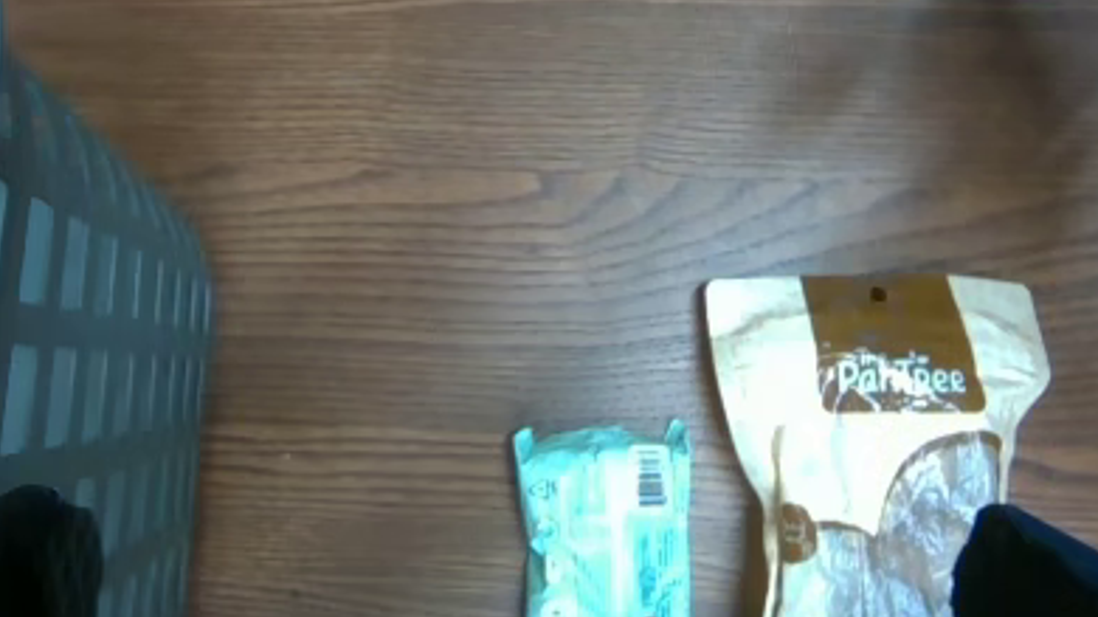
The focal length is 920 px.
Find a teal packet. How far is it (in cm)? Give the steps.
Position in the image: (606, 480)
Endpoints: (528, 580), (688, 571)
Size in pixels = √((688 - 528)² + (580 - 571)²) = 160 px
Actual size ≈ 6.8 cm
Distance = focal length × actual size / size in pixels = 920 × 6.8 / 160 = 39.1 cm
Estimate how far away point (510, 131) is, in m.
0.44
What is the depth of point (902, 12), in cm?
45.2
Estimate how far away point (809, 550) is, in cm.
37.0
